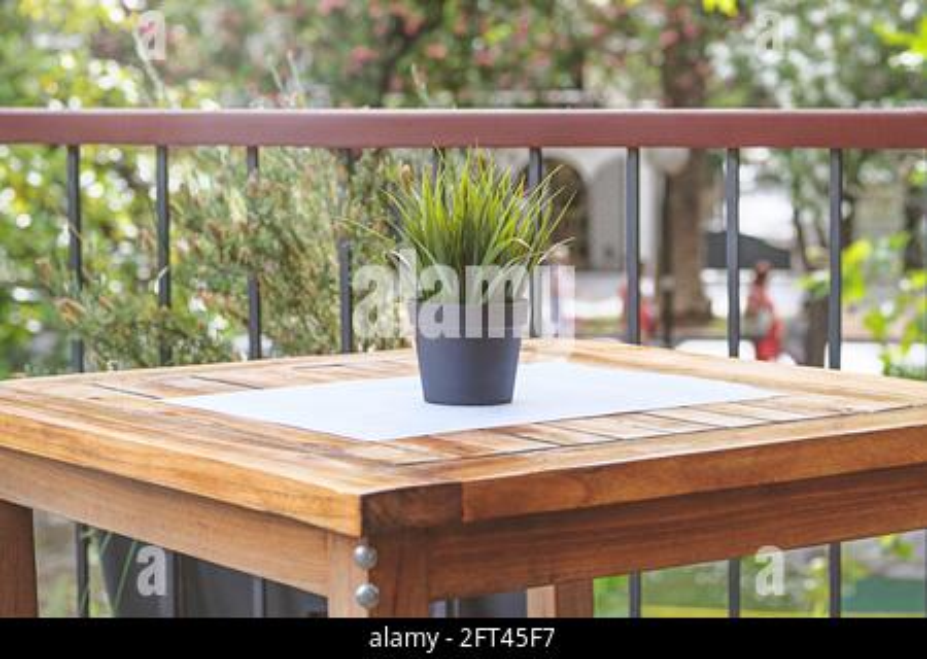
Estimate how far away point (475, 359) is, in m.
2.583
